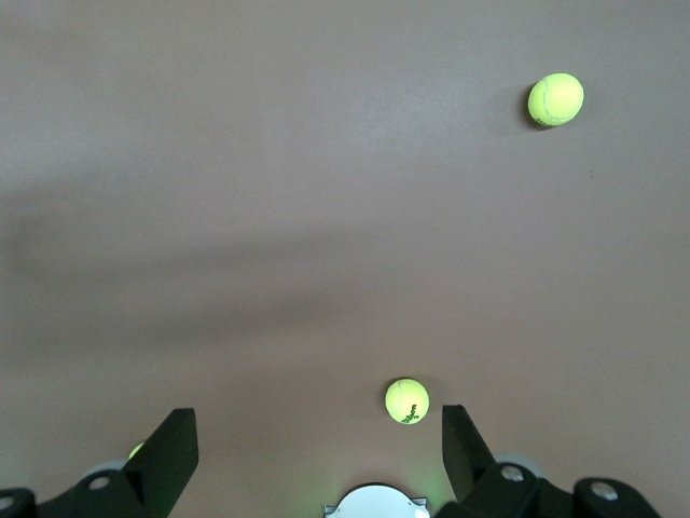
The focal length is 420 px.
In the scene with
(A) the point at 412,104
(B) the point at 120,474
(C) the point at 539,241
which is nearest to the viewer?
(B) the point at 120,474

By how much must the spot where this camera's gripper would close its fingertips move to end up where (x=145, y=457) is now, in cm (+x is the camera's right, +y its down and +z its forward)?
(-4.5, -0.6, -5.0)

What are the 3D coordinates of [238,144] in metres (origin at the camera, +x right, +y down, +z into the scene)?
(-0.160, -0.171, 0.610)

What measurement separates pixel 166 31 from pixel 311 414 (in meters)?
0.626

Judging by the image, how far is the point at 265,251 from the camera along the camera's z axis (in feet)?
2.118

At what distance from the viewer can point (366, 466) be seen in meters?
0.726

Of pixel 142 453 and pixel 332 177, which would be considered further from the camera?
pixel 332 177

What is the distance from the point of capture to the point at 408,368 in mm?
682

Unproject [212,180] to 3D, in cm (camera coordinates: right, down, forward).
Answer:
(-20.2, -12.0, 62.3)

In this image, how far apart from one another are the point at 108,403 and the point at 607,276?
84.5cm

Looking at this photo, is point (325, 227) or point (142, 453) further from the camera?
point (325, 227)

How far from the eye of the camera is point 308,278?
653 mm

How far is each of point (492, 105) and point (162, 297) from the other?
58.0 centimetres

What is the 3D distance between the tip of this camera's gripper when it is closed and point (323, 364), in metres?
0.533

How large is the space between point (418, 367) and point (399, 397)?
0.066 meters

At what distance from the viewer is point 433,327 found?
2.180 feet

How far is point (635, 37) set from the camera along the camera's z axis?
1.842 ft

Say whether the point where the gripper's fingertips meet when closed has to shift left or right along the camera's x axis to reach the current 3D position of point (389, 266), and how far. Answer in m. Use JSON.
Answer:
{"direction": "right", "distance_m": 0.075}

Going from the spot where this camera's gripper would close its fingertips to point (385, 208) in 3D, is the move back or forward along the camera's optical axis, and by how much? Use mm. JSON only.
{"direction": "forward", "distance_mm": 461}

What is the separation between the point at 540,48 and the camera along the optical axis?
0.568 m

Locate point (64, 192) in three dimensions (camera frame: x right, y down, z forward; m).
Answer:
(-0.435, -0.104, 0.634)

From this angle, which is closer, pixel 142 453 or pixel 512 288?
pixel 142 453

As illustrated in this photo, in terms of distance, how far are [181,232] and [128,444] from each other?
0.399 m

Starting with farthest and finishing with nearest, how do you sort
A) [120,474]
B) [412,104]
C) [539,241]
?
[539,241] > [412,104] > [120,474]

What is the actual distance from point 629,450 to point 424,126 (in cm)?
64.2

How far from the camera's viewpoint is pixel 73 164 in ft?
2.047

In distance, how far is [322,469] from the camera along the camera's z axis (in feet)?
2.394
